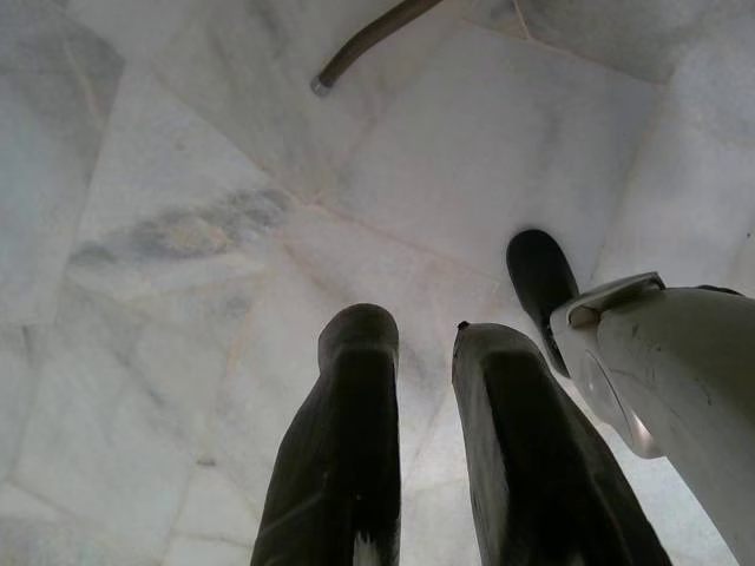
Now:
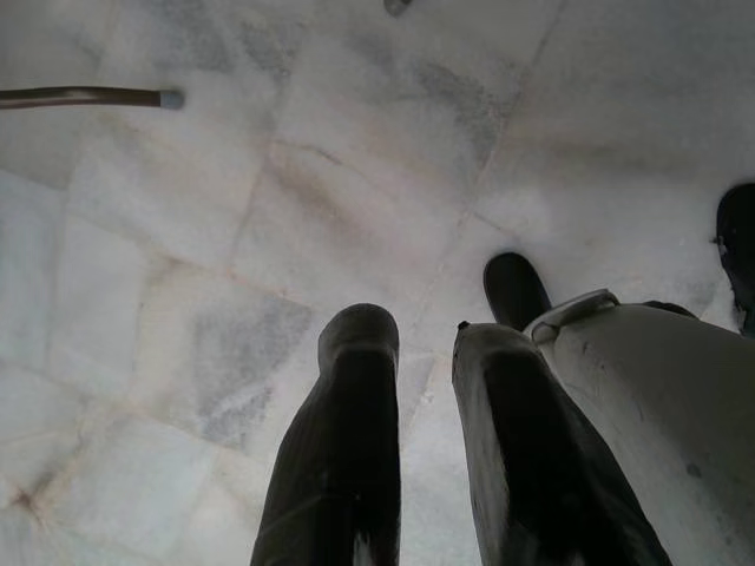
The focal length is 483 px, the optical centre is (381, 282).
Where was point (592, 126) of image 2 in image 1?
out of view
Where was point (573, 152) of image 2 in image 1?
out of view
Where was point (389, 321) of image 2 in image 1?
on the gripper
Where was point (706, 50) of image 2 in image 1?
out of view
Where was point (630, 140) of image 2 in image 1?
out of view
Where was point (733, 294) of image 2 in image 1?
out of view
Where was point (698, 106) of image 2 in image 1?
out of view
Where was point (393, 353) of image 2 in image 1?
on the gripper
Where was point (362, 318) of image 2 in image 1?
on the gripper
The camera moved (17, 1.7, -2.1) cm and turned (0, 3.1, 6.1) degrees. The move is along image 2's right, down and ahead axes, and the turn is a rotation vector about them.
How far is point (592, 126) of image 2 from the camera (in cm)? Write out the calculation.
In image 1: out of view, so can't triangulate
Depth ≈ 60.5 cm
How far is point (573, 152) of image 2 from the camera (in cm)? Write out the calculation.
In image 1: out of view, so can't triangulate
Depth ≈ 61.2 cm
